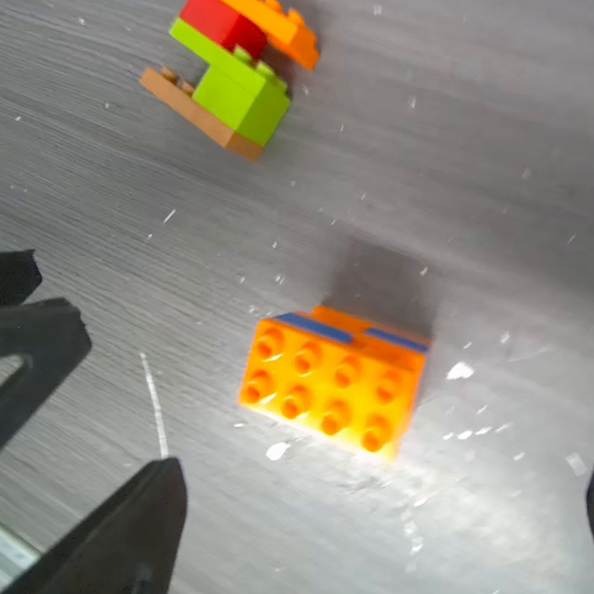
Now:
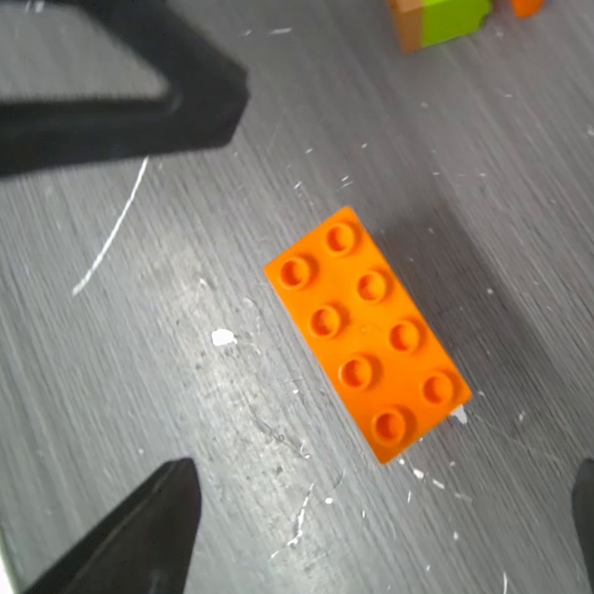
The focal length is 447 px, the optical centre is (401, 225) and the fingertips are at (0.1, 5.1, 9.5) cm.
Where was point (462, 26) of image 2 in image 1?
[277, 111]
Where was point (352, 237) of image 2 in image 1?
[273, 339]
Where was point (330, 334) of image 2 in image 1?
[302, 410]
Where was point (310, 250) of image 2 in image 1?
[257, 368]
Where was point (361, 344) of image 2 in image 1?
[324, 401]
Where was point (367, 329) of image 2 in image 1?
[321, 389]
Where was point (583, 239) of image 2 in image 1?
[459, 181]
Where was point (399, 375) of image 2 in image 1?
[359, 401]
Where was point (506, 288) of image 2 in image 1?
[432, 260]
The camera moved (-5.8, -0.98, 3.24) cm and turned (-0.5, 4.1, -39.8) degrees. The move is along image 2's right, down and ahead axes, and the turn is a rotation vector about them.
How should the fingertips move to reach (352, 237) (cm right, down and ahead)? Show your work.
Same point in image 1: (273, 339)
Lens distortion: small
Corrected for the turn = (273, 339) rotated by (0.5, -4.1, 39.8) degrees = (197, 216)
Disparity in x = 197 - 352 = -155 px
Pixels from centre = 197 - 401 = -204 px
Depth = (focal length × move right - pixels from centre × move ahead) / disparity = (447 × (-5.8) - (-204) × 3.24) / (-155) = (-2592.6 - (-660.96)) / (-155) = -1931.64 / (-155) = 12.5 cm
Right of the camera = (x - centre x) × depth / focal length = (352 - 401) × 12.5 / 447 = -1.4 cm
Down from the camera = (y - centre y) × depth / focal length = (237 - 225) × 12.5 / 447 = 0.3 cm
From the fingertips = (right, down, depth) - fingertips = (-1.4, 0.3, 12.5) - (0.1, 5.1, 9.5) = (-1.5, -4.8, 3.0) cm
Between the fingers? no
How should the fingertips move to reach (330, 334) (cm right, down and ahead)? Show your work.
Same point in image 1: (302, 410)
Lens distortion: small
Corrected for the turn = (302, 410) rotated by (0.5, -4.1, 39.8) degrees = (173, 291)
Disparity in x = 173 - 330 = -157 px
Pixels from centre = 173 - 401 = -228 px
Depth = (focal length × move right - pixels from centre × move ahead) / disparity = (447 × (-5.8) - (-228) × 3.24) / (-157) = (-2592.6 - (-738.72)) / (-157) = -1853.88 / (-157) = 11.8 cm
Right of the camera ≈ -1.9 cm
Down from the camera ≈ 2.7 cm
From the fingertips = (right, down, depth) - fingertips = (-1.9, 2.7, 11.8) - (0.1, 5.1, 9.5) = (-2.0, -2.4, 2.3) cm
Between the fingers? no
